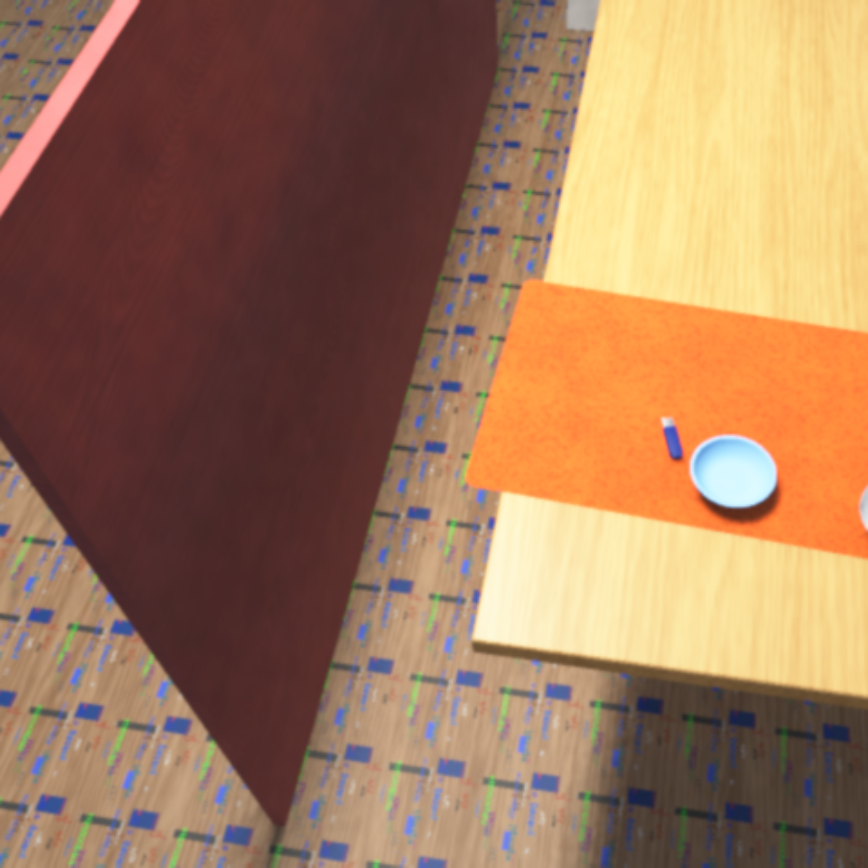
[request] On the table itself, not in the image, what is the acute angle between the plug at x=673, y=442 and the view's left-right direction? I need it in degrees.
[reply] 85
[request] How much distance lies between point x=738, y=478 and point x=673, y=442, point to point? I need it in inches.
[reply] 3.1
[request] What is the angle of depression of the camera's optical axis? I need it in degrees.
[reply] 54
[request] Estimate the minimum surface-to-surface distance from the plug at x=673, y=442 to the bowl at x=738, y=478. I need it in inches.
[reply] 0.7
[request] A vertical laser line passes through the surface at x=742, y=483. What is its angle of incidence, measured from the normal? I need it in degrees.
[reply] 1
